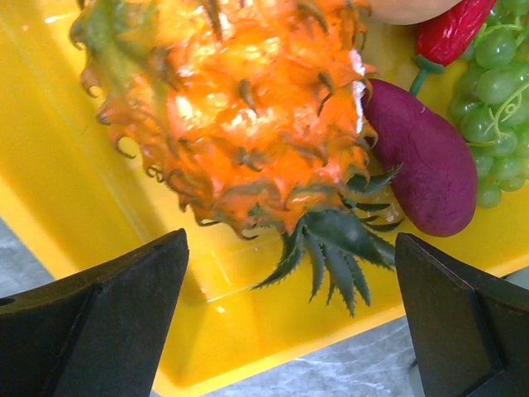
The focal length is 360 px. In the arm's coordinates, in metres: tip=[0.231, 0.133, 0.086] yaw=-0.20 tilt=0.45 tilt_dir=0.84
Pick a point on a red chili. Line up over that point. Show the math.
Red chili: at (445, 35)
Going straight down, the gripper lands at: (265, 168)
Error right in the picture ≈ 0.088 m
Error up in the picture ≈ 0.074 m
Picture right, in the arm's axes = (cos(yaw), sin(yaw)) = (cos(-0.20), sin(-0.20)) = (0.980, -0.199)
Picture up, in the arm's axes = (-sin(yaw), cos(yaw)) = (0.199, 0.980)
Move = error right × picture right + error up × picture up = 0.088 × (0.980, -0.199) + 0.074 × (0.199, 0.980) = (0.101, 0.055) m
Target = tip + move = (0.231, 0.133) + (0.101, 0.055) = (0.332, 0.188) m
Distance to move = √(0.101² + 0.055²) = 0.115 m
Lined up already (within 0.02 m)? 0.115 ≥ 0.02, so no
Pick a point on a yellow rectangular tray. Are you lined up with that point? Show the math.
Yellow rectangular tray: at (78, 202)
Going straight down, the gripper lands at: (265, 168)
Error right in the picture ≈ -0.092 m
Error up in the picture ≈ 0.007 m (measured parallel to the ground, though from here the point appears below the landing spot)
Picture right, in the arm's axes = (cos(yaw), sin(yaw)) = (cos(-0.20), sin(-0.20)) = (0.980, -0.199)
Picture up, in the arm's axes = (-sin(yaw), cos(yaw)) = (0.199, 0.980)
Move = error right × picture right + error up × picture up = -0.092 × (0.980, -0.199) + 0.007 × (0.199, 0.980) = (-0.089, 0.025) m
Target = tip + move = (0.231, 0.133) + (-0.089, 0.025) = (0.142, 0.158) m
Distance to move = √((-0.089)² + 0.025²) = 0.092 m
Lined up (within 0.02 m)? 0.092 ≥ 0.02, so no
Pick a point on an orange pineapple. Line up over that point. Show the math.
Orange pineapple: at (229, 76)
Going straight down, the gripper lands at: (265, 168)
Error right in the picture ≈ -0.020 m
Error up in the picture ≈ 0.070 m
Picture right, in the arm's axes = (cos(yaw), sin(yaw)) = (cos(-0.20), sin(-0.20)) = (0.980, -0.199)
Picture up, in the arm's axes = (-sin(yaw), cos(yaw)) = (0.199, 0.980)
Move = error right × picture right + error up × picture up = -0.020 × (0.980, -0.199) + 0.070 × (0.199, 0.980) = (-0.006, 0.073) m
Target = tip + move = (0.231, 0.133) + (-0.006, 0.073) = (0.225, 0.206) m
Distance to move = √((-0.006)² + 0.073²) = 0.073 m
Lined up already (within 0.02 m)? 0.073 ≥ 0.02, so no
